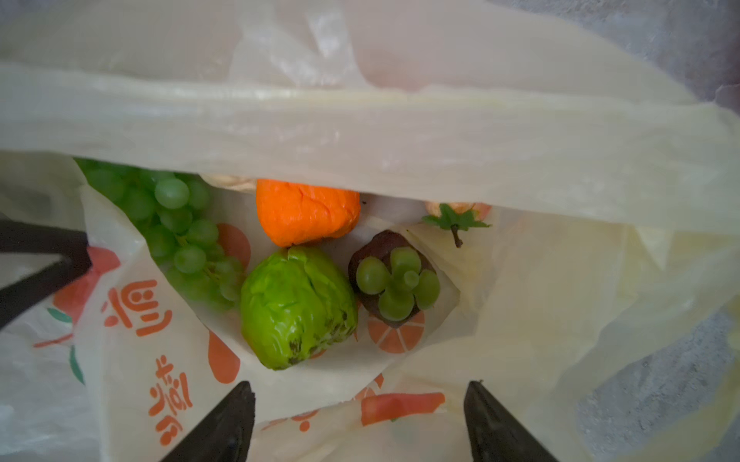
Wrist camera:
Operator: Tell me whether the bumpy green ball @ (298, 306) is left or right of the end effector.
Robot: left
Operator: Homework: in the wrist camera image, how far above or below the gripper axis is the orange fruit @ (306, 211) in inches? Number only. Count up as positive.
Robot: 1.4
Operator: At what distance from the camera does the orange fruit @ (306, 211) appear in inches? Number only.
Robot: 5.9
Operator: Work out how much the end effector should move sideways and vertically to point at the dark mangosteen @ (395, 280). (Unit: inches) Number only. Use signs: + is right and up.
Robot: 0.8, 0.1
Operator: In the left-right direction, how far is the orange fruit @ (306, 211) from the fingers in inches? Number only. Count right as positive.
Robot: -1.2
